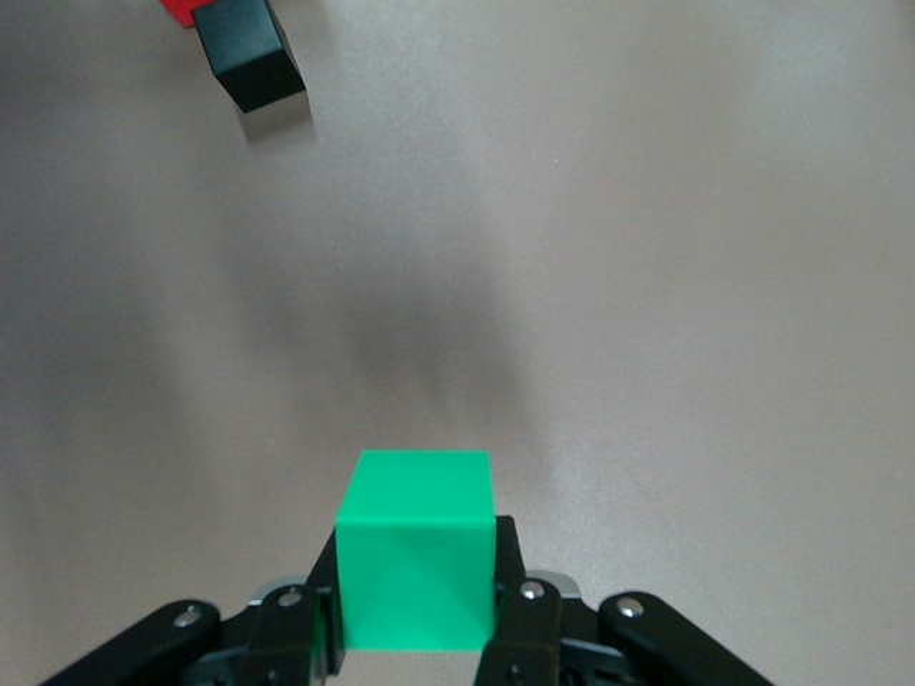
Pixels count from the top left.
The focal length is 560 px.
Input: length the green cube at <418, 510> please
Output: Around 48 mm
Input: Estimate how far from the lens the black cube at <239, 32> is.
Output: Around 247 mm
Input: Determine whether the green cube at <418, 510> is narrower than 80 mm.
Output: Yes
Input: How far away from the viewer does the green cube at <418, 510> sit?
Output: Around 119 mm
